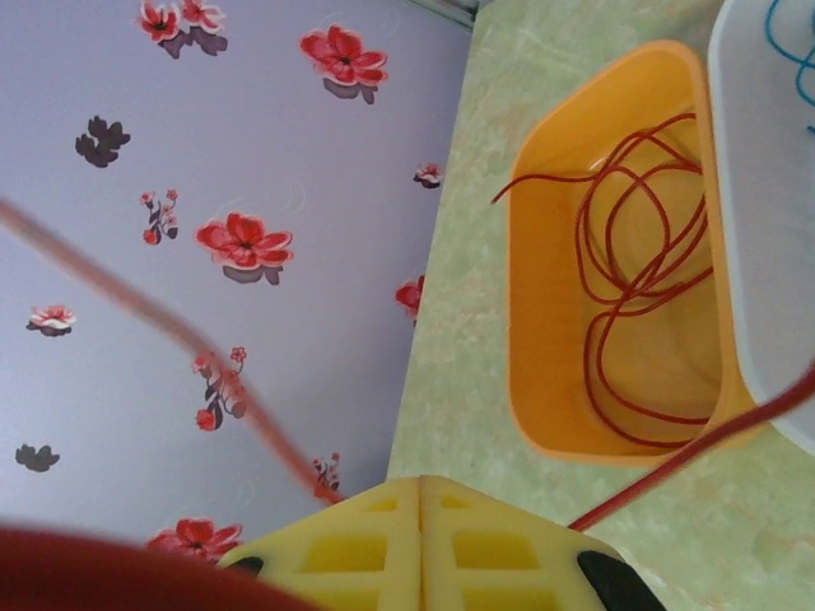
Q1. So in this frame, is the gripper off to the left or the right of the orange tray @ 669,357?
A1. Left

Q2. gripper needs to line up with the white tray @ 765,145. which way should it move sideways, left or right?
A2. Right

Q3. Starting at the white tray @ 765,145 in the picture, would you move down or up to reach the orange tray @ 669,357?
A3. Down

